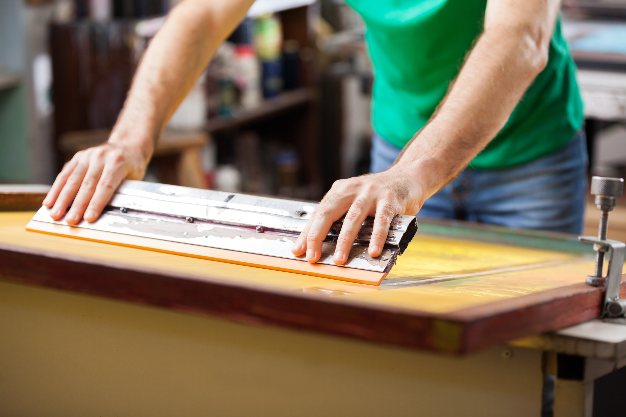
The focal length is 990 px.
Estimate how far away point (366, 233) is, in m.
1.189
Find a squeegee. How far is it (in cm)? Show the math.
Pixel: (229, 230)
Endpoints: (42, 208), (402, 252)
Apparent span = sqrt((402 - 42)^2 + (252 - 208)^2) = 363 px
Actual span ≈ 46.1 cm
Distance = focal length * actual span / apparent span = 990 * 46.1 / 363 = 125.7 cm
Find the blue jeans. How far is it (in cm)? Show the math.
Pixel: (511, 189)
Endpoints: (370, 170), (586, 193)
Apparent span = sqrt((586 - 370)^2 + (193 - 170)^2) = 217 px
Actual span ≈ 37.8 cm
Distance = focal length * actual span / apparent span = 990 * 37.8 / 217 = 172.5 cm
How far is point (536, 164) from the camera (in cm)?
170.0
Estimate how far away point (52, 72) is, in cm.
230.7
